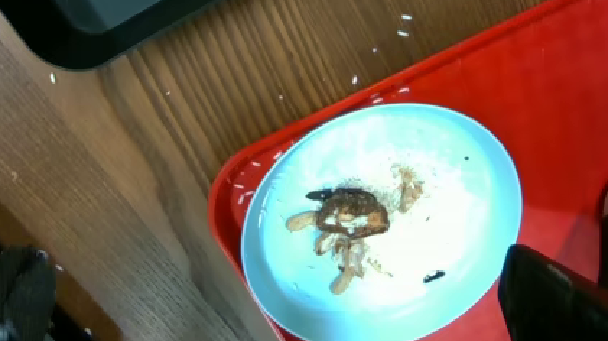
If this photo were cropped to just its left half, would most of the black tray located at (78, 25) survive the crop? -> Yes
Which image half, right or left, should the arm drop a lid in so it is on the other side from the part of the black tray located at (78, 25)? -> Right
